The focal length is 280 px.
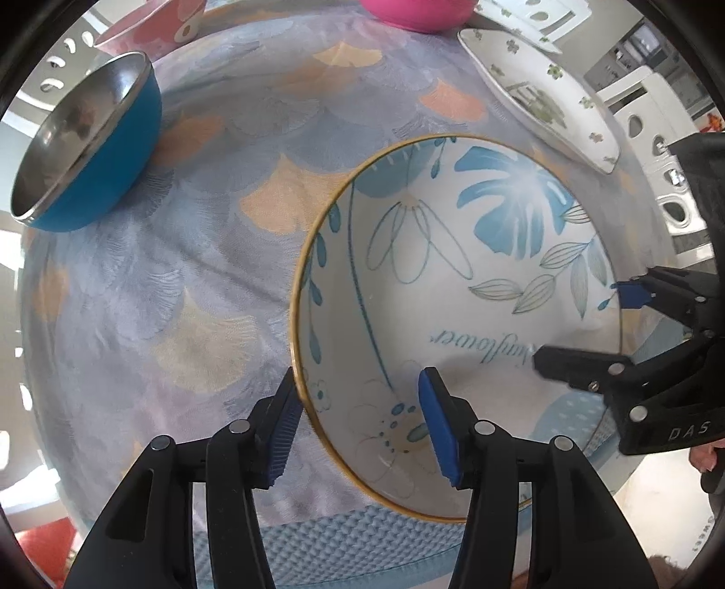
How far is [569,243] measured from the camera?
128 millimetres

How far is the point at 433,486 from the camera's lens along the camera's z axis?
107 millimetres

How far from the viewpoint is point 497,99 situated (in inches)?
6.98

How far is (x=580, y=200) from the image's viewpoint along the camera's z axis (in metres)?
0.178

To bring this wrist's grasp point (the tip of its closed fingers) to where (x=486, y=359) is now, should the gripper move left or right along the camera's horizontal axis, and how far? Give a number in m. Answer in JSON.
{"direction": "right", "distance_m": 0.067}

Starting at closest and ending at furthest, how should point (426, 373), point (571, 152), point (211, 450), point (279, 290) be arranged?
point (211, 450) < point (426, 373) < point (279, 290) < point (571, 152)

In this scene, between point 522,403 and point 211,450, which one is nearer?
point 211,450

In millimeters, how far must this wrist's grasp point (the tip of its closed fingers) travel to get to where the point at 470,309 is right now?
67

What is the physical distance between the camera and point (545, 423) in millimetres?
128

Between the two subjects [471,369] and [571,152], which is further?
[571,152]

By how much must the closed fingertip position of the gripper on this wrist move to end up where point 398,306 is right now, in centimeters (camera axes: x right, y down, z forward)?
(1.9, -3.4, 0.1)

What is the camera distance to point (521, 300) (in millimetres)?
139

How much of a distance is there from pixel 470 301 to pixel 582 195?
0.181 meters

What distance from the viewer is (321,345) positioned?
0.357 ft

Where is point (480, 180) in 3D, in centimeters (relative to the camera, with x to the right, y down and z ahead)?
(6.9, -7.0, 13.6)

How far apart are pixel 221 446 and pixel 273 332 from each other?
0.068 m

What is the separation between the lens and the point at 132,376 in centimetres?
11.2

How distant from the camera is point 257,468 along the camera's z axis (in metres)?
0.065

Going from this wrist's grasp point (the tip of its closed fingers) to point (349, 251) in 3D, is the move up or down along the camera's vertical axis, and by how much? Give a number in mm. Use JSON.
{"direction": "up", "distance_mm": 57}

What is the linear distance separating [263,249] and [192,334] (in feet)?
0.185

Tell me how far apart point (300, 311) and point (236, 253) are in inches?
2.17

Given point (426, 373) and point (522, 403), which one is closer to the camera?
point (426, 373)

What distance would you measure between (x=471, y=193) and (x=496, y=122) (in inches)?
4.14

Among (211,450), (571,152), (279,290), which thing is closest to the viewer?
(211,450)

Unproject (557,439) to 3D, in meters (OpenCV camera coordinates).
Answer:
(0.061, 0.042, 0.062)

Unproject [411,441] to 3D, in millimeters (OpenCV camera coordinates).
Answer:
(25, 66, 121)

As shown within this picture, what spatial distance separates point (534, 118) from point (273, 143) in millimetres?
226
